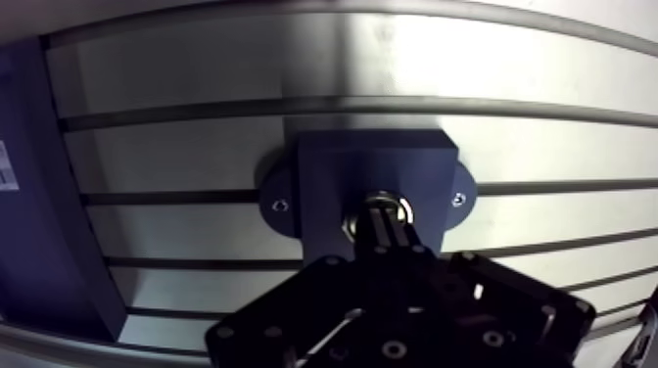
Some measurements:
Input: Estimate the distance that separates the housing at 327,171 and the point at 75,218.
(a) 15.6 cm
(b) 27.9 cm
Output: a
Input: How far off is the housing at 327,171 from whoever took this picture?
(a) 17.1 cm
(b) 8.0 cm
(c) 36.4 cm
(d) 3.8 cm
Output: a
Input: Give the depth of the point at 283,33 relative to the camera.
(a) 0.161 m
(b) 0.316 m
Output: a
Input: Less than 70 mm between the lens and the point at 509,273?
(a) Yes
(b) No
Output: b
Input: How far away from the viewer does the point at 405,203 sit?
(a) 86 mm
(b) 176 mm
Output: b
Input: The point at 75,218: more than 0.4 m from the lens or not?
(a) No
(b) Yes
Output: a
